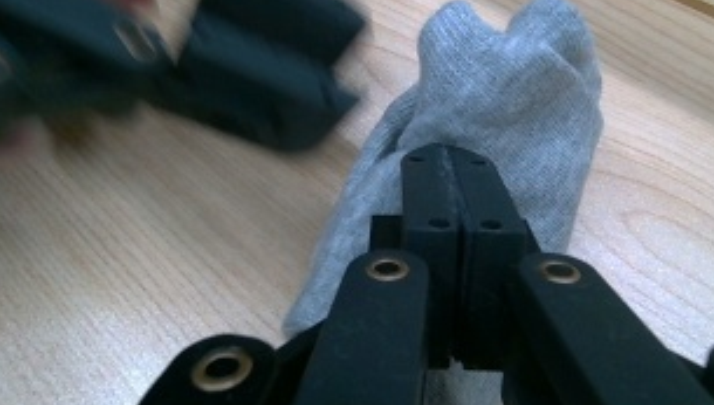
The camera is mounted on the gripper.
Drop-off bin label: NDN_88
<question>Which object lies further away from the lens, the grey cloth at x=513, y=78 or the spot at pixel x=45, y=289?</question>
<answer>spot at pixel x=45, y=289</answer>
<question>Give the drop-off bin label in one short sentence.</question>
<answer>The drop-off bin label is NDN_88.</answer>
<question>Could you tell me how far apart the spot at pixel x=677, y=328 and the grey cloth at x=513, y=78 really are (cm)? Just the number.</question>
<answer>7.5</answer>
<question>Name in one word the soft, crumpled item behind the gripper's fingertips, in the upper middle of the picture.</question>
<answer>Cloth</answer>
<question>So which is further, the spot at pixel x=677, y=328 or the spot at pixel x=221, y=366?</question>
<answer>spot at pixel x=677, y=328</answer>
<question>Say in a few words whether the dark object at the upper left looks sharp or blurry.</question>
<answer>Blurry, out of focus</answer>
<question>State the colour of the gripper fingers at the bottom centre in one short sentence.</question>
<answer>The gripper fingers are black.</answer>
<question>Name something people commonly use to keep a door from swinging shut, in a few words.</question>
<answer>A rubber doorstop</answer>
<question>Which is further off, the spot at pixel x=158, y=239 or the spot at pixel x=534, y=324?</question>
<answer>spot at pixel x=158, y=239</answer>
